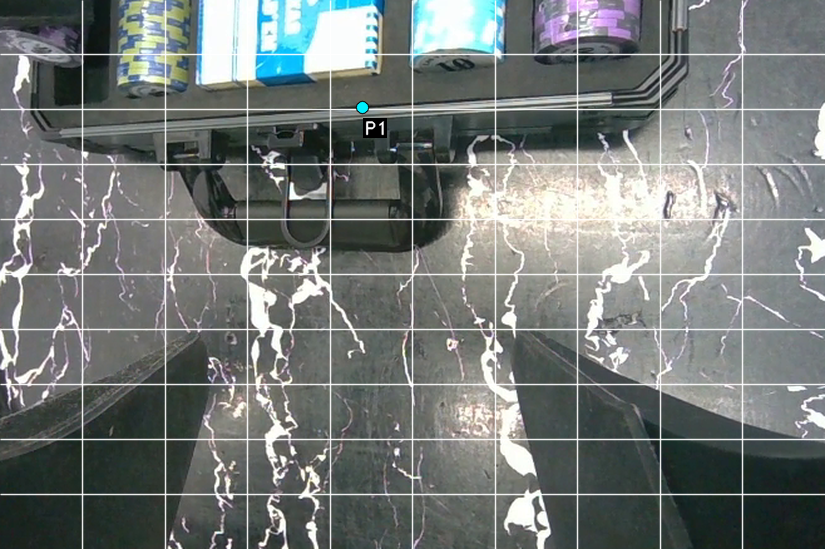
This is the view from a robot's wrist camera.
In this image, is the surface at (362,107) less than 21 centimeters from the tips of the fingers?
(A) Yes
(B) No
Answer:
A
